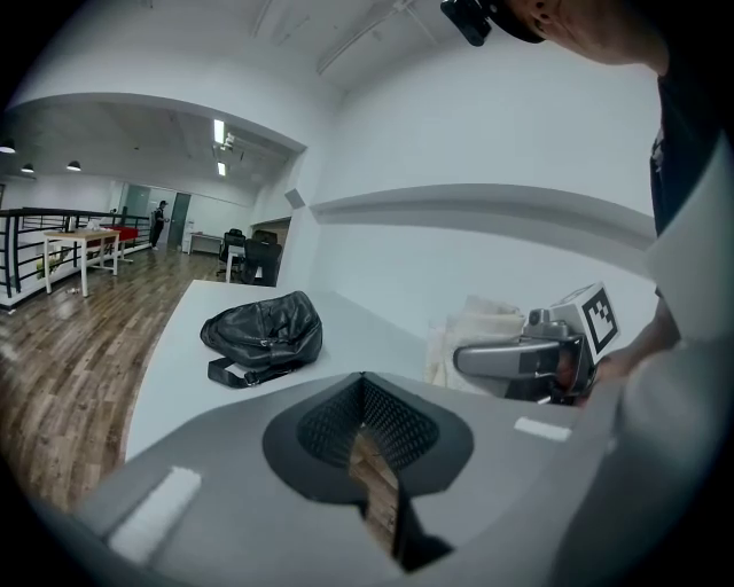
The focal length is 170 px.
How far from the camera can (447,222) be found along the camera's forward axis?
2.679 feet

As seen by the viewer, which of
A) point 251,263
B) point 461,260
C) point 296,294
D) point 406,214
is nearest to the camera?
point 296,294

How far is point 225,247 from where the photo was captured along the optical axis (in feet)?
10.272

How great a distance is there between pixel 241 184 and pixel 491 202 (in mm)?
6535

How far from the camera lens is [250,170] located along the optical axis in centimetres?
403.3

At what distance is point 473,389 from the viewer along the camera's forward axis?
0.460 ft

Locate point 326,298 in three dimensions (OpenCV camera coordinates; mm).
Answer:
(-249, 56, 1156)

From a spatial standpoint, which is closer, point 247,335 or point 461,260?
point 247,335

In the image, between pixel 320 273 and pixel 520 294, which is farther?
pixel 320 273

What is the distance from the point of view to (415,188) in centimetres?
78.9

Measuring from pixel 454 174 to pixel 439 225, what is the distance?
0.273 metres

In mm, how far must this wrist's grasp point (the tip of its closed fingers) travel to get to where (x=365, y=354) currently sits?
501

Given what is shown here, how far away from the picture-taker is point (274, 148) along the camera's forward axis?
2.599m

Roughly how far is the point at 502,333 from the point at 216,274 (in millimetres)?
4557

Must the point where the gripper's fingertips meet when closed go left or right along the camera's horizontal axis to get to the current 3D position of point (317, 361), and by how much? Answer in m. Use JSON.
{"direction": "left", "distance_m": 0.137}

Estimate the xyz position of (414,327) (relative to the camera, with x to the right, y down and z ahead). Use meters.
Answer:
(0.281, 0.202, 0.912)

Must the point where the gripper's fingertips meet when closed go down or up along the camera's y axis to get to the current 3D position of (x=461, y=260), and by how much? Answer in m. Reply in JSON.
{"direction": "up", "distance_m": 0.196}

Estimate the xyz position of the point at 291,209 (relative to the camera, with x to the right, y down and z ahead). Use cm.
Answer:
(-100.3, -114.9, 221.9)

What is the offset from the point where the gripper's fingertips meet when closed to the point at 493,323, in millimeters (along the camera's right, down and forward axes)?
(117, -21, 32)

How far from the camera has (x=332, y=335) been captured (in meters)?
0.657

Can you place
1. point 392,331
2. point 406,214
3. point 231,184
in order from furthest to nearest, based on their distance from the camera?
point 231,184 > point 406,214 > point 392,331

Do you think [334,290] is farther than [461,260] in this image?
Yes

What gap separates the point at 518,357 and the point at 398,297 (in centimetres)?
88.9

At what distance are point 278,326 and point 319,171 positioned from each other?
1.800 m

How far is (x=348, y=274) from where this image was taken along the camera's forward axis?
1.345 meters

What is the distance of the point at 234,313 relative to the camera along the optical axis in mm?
462

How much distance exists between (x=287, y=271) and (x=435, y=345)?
72.88 inches
